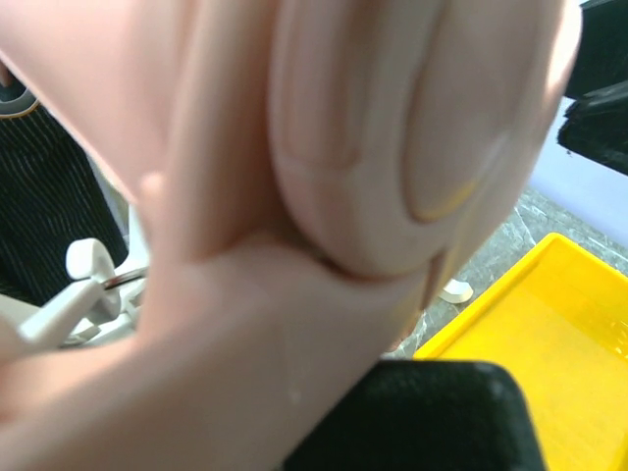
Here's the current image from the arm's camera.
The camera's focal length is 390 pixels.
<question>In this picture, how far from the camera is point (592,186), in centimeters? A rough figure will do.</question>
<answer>75cm</answer>
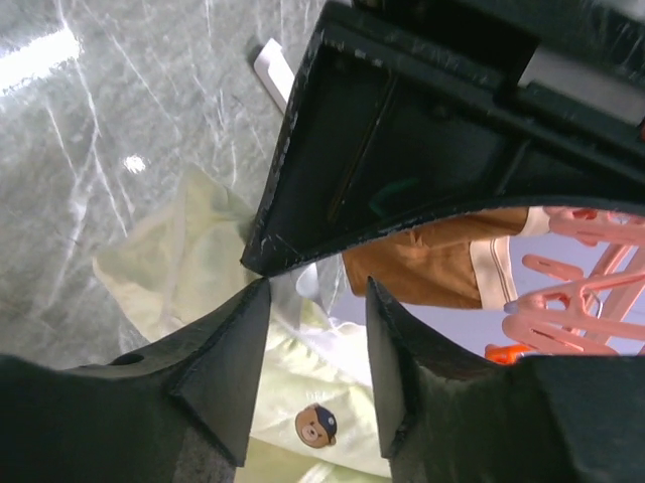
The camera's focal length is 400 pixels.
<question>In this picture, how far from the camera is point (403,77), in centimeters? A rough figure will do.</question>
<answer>10cm</answer>
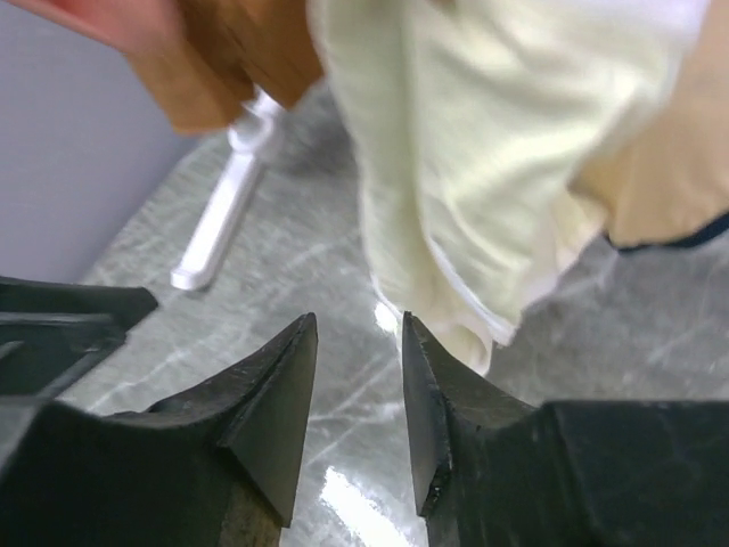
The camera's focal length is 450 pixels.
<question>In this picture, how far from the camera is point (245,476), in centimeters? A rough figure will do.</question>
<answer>7cm</answer>
